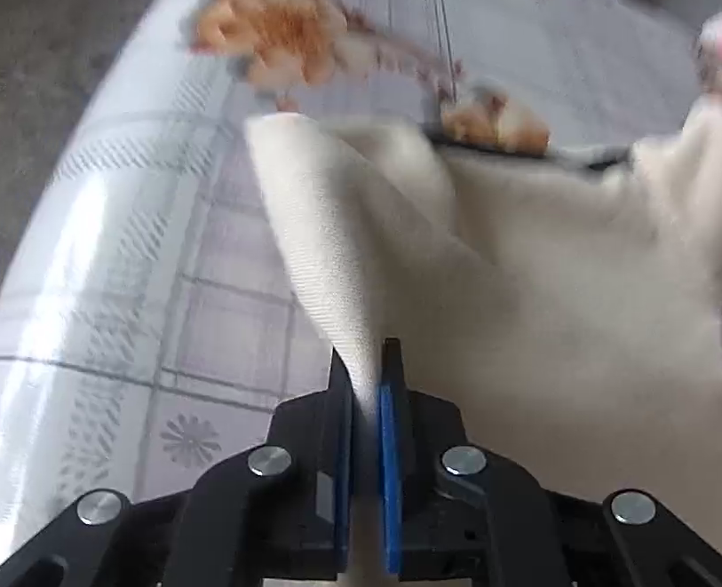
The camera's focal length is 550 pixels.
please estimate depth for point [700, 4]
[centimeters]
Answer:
162.1 centimeters
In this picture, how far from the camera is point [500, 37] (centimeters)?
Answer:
30.0 centimeters
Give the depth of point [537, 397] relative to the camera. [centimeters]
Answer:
15.2 centimeters
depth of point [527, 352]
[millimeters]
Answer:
158 millimeters
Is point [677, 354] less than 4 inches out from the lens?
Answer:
No
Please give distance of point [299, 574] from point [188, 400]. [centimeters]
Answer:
8.2 centimeters
